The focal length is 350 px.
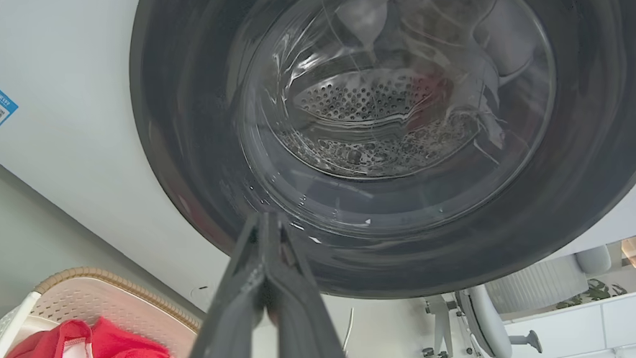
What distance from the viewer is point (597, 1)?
27.2 centimetres

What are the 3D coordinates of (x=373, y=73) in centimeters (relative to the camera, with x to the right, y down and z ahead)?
(5.3, -10.3, 36.3)

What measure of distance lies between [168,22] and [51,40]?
0.432 ft

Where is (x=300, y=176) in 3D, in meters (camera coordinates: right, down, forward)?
(-0.022, -0.003, 0.424)

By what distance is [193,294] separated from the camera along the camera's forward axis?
0.582m

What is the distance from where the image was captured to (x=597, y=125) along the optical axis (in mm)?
333

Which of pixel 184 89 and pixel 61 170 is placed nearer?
pixel 184 89

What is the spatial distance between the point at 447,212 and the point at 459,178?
42mm

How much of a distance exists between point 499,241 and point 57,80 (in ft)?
1.643

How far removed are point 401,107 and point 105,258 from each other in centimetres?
48.5

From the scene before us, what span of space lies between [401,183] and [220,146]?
0.752 ft

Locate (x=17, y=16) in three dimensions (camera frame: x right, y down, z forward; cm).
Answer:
(-26.8, -14.8, 27.6)

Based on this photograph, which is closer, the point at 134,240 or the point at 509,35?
the point at 509,35

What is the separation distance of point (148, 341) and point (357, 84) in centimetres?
41.9

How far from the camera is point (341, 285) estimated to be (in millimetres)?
468

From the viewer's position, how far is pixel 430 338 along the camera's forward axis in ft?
6.469

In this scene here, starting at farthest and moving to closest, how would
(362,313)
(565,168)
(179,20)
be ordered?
(362,313)
(565,168)
(179,20)

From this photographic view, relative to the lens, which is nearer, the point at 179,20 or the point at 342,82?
the point at 179,20

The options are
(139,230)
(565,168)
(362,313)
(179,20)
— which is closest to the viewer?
(179,20)

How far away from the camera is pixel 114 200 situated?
0.430 m

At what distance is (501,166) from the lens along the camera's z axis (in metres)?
0.398

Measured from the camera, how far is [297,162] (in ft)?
1.374

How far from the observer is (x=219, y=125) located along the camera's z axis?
342mm
